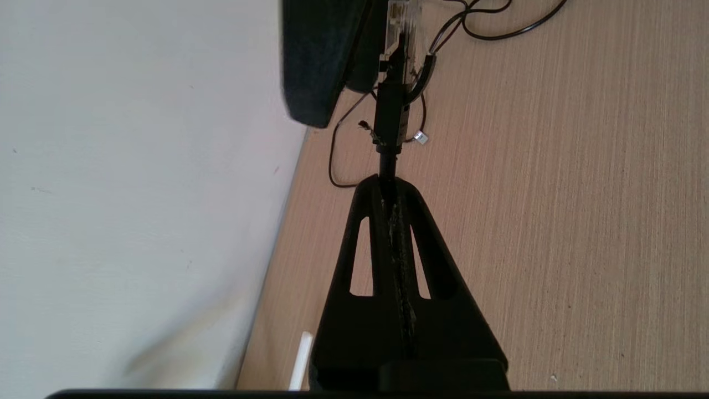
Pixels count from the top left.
Does point (194,358) lie farther from the camera than point (645,65)?
=> yes
which of point (570,315) and point (397,31) does the camera see from farther away
=> That's point (570,315).
I'd like the distance from the camera to point (84,100). A rough figure will do.
=> 14 inches.
Measure point (308,318) to point (570,315), straight line. A rough figure will do.
=> 11 inches or so.
